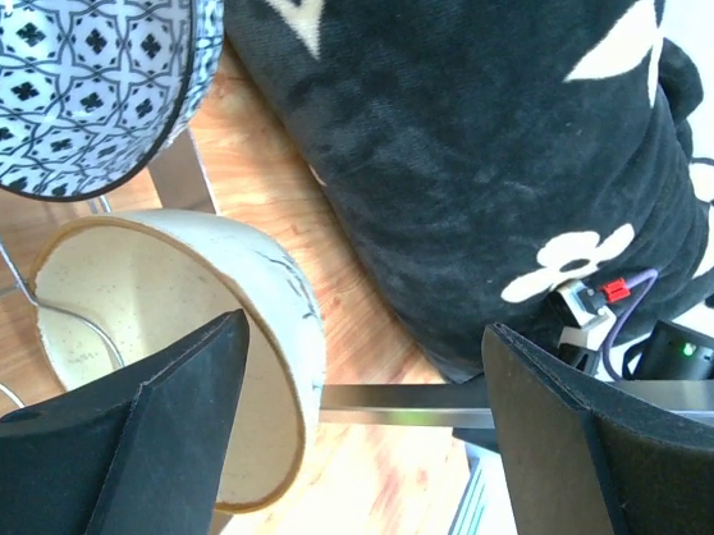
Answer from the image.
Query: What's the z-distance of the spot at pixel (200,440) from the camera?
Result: approx. 0.111 m
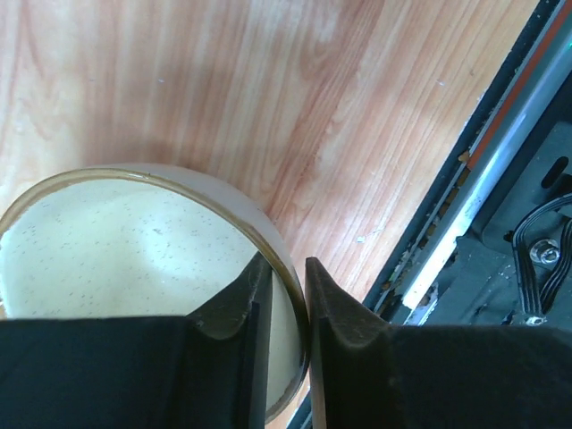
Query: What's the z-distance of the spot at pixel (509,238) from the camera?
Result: approx. 0.178 m
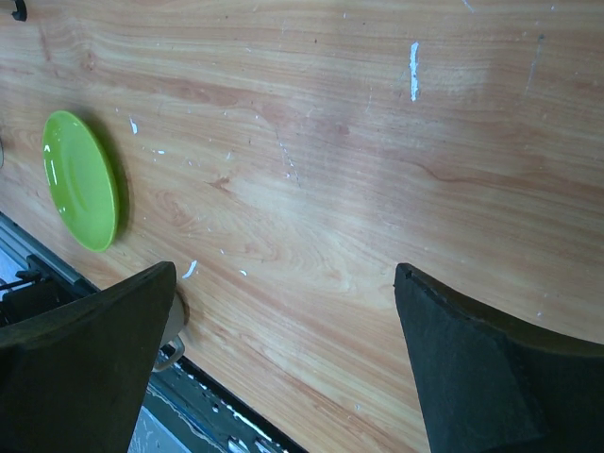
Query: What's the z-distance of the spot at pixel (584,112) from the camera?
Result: approx. 0.141 m
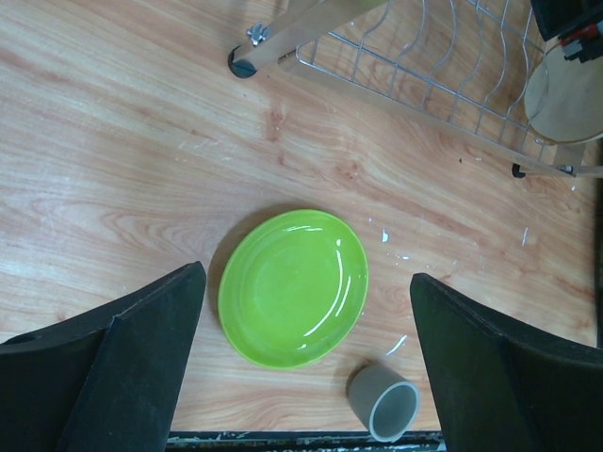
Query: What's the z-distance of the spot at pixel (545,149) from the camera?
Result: approx. 0.495 m
